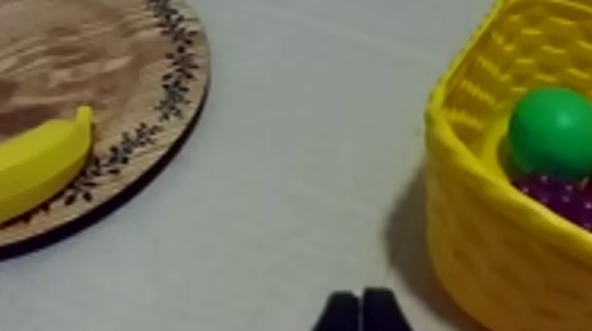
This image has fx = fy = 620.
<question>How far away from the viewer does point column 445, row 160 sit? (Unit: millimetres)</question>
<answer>241 millimetres from the camera.</answer>
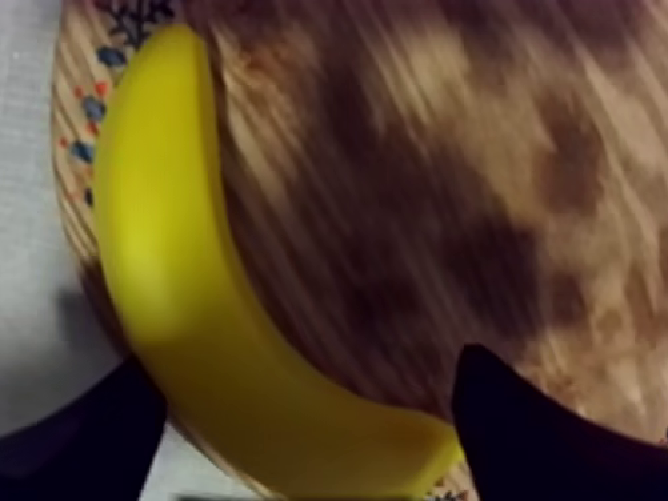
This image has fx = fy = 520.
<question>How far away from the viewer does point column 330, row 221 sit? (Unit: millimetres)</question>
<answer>135 millimetres from the camera.</answer>
